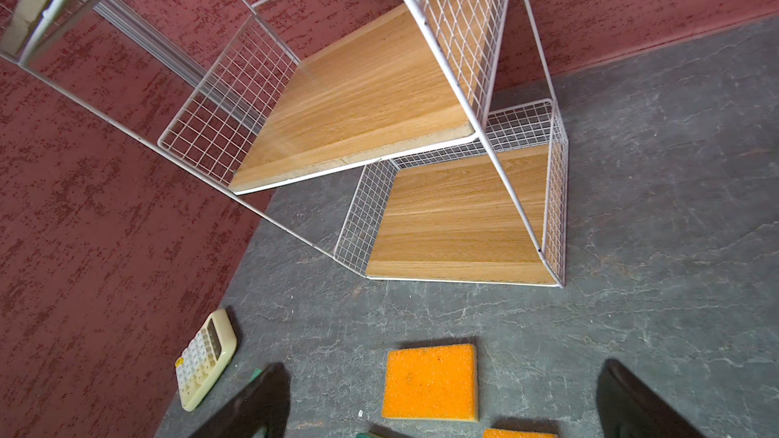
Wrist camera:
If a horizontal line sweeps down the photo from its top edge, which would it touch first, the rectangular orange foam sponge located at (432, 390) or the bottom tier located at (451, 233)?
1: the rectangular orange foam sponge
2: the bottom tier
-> 2: the bottom tier
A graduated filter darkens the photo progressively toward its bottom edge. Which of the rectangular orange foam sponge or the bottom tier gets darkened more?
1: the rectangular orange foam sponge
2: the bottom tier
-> 1: the rectangular orange foam sponge
